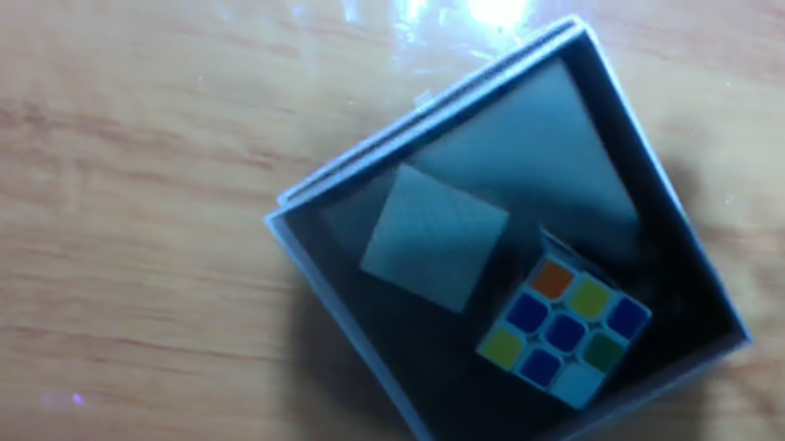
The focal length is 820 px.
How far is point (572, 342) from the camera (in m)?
0.353
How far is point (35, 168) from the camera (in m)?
0.381
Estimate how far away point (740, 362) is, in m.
0.434
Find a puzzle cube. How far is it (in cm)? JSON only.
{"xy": [561, 329], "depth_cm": 35.1}
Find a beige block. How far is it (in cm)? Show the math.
Pixel: (436, 235)
Edge pixels: (380, 214), (484, 264)
Apparent size = sqrt((484 - 380)**2 + (264 - 214)**2) = 115 px
True size ~ 4.8 cm
Distance = focal length * true size / apparent size = 820 * 4.8 / 115 = 34.2 cm
